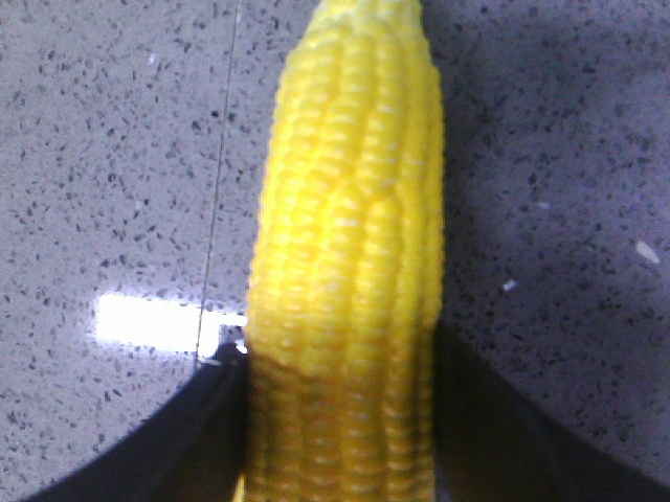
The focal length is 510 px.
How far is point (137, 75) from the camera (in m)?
0.155
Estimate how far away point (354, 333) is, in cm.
10.6
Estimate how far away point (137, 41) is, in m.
0.155
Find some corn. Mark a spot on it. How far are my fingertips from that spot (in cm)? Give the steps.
Where the fingertips would meet: at (344, 380), depth ≈ 11.7 cm
Corn: at (345, 282), depth ≈ 10.6 cm
Forward = object depth - fingertip depth = 10.6 - 11.7 = -1.1 cm
Right of the fingertips ≈ 0.0 cm
Down from the fingertips ≈ -2.3 cm
Straight-line distance = sqrt(forward^2 + right^2 + down^2) = sqrt((-1.1)^2 + 0.0^2 + (-2.3)^2) = 2.5 cm
